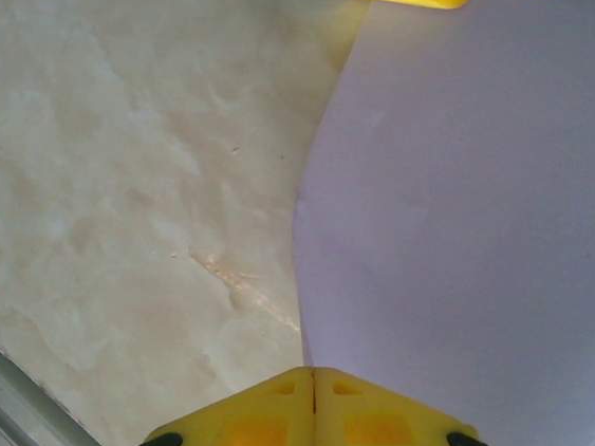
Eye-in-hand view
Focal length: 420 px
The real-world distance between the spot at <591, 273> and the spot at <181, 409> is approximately 0.134 metres.
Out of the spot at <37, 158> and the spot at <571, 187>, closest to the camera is the spot at <571, 187>.
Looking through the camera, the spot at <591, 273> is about 0.102 metres away.
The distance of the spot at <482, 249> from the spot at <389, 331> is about 0.035 metres.
